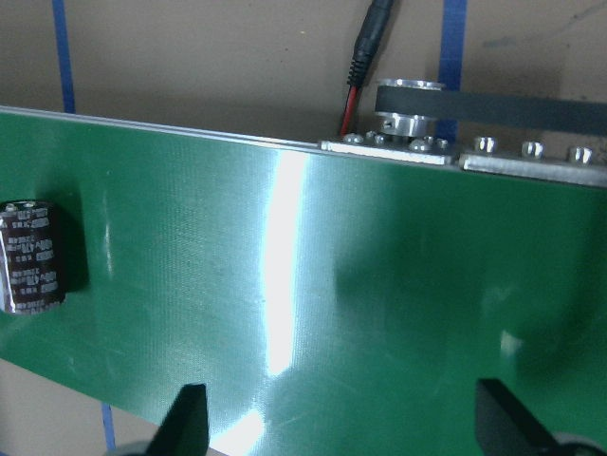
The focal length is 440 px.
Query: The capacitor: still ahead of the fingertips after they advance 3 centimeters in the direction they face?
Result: yes
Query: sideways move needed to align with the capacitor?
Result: 14.6 centimeters left
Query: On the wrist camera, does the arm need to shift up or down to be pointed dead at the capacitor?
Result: up
